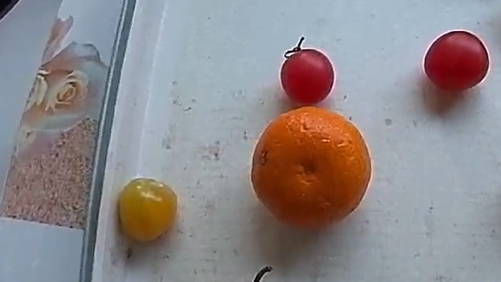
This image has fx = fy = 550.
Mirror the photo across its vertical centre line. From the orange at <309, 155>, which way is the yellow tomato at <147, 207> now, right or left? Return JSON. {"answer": "right"}
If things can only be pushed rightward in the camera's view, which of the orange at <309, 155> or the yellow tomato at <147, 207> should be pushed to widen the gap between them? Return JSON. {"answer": "the orange"}
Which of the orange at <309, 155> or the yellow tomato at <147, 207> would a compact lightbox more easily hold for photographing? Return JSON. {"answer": "the yellow tomato"}
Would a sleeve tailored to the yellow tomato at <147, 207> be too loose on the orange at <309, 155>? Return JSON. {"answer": "no"}
